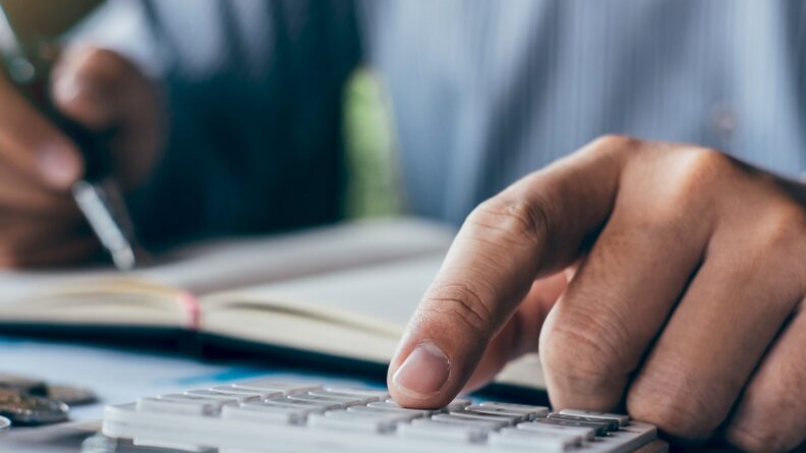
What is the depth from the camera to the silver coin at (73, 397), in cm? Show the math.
Opposite edges: (48, 393), (100, 398)
Real size across the view ≈ 2.4 cm
Apparent size = sqrt((100 - 48)^2 + (398 - 393)^2) = 52 px
Focal length ≈ 1020 px
Depth = focal length * real size / apparent size = 1020 * 2.4 / 52 = 47.1 cm
